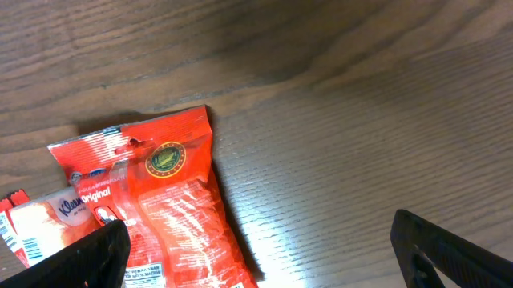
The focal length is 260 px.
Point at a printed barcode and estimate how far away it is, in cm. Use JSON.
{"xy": [30, 244], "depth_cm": 16.0}
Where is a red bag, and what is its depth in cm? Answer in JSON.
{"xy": [136, 165], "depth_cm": 18.1}
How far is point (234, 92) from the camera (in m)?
0.201
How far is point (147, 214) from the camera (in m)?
0.175
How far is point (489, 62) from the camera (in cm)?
19.7
